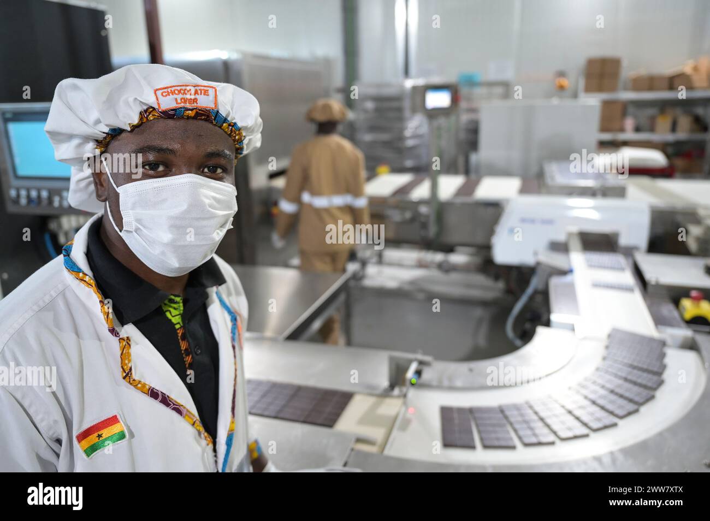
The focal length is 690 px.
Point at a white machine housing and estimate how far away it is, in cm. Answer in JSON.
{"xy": [562, 219], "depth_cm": 252.1}
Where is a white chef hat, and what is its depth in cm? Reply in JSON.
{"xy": [136, 106], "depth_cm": 98.0}
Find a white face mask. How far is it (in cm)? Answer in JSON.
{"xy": [175, 220], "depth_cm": 102.1}
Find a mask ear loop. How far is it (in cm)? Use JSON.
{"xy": [107, 199], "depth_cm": 104.5}
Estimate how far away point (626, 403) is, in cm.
154.8
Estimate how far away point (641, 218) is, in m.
2.440
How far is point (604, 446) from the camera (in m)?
1.436
